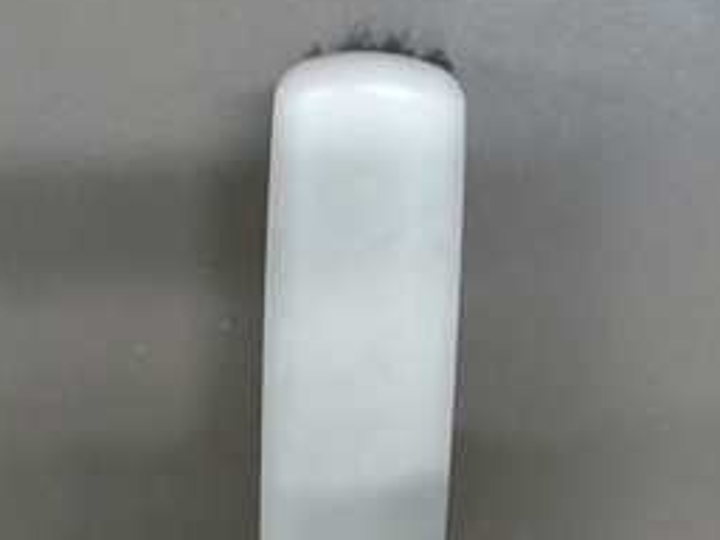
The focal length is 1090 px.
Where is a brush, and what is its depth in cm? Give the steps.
Position in the image: (369, 122)
Endpoints: (263, 455), (449, 460)
Size in the image = √((449 − 263)² + (460 − 455)²) = 186 px
Physical size ≈ 3.6 cm
Depth = focal length × physical size ÷ size in the image = 1090 × 3.6 ÷ 186 = 21.1 cm
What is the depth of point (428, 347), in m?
0.209
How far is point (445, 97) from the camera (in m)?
0.207
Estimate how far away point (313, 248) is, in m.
0.201
